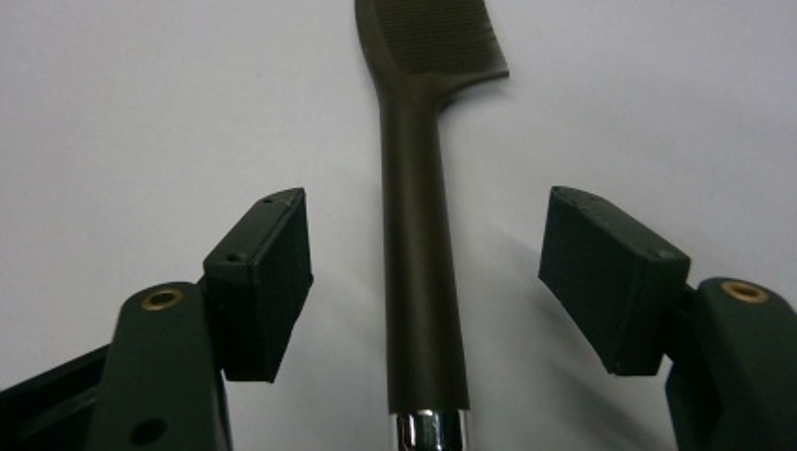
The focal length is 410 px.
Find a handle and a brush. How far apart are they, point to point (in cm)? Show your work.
Handle: at (427, 384), depth ≈ 8.1 cm
Brush: at (427, 38), depth ≈ 14.7 cm
Gap in the image plane ≈ 9.9 cm
Depth gap = 14.7 - 8.1 = 6.6 cm
Distance = √(gap in the image plane² + depth gap²) = √(9.9² + 6.6²) = 11.9 cm
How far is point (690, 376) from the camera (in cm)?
6.3
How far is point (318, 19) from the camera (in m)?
0.18
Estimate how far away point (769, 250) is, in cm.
10.4
